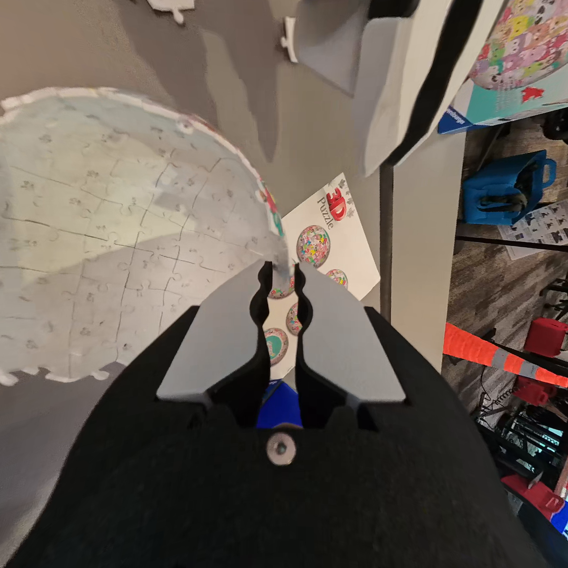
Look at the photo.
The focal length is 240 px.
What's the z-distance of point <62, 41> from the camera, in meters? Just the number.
0.13
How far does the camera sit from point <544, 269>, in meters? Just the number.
2.85
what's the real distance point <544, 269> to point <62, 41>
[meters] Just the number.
4.22
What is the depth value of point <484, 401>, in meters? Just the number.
2.78
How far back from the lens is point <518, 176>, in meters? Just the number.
1.44
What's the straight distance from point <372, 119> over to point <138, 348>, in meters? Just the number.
0.17
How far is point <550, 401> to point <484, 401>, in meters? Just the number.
1.63
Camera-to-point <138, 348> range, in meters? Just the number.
0.15
